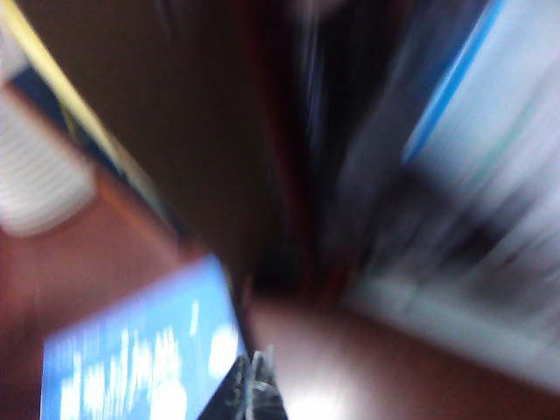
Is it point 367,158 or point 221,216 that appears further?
point 221,216

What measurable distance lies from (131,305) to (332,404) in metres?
0.210

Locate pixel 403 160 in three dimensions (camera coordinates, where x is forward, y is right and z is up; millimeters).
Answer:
(187, 58, 23)

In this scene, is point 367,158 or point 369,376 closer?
point 367,158

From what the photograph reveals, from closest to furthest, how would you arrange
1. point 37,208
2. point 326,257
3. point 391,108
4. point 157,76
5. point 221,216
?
point 157,76
point 391,108
point 221,216
point 326,257
point 37,208

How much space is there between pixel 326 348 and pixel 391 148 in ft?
0.556

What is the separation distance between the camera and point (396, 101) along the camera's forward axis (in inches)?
7.50

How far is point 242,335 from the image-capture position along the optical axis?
1.057 ft

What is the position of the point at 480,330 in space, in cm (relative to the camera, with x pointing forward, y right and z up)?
(25.8, 12.9, -7.8)

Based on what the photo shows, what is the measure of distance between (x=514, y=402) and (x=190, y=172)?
0.229 metres

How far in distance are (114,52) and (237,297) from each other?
245 millimetres

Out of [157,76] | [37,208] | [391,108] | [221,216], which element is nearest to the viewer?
[157,76]

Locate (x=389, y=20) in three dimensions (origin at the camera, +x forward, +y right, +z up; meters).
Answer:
(0.174, 0.048, 0.082)

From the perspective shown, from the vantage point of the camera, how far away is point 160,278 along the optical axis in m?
0.387

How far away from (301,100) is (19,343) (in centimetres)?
38.9

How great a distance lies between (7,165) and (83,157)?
0.202 m

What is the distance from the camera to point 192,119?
0.181m

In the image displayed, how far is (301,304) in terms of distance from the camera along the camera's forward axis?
321 millimetres

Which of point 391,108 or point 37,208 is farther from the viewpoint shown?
point 37,208

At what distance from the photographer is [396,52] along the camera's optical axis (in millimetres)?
188

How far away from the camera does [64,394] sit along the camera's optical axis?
343mm

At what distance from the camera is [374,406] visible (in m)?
0.260

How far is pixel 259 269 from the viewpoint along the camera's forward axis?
0.352 m
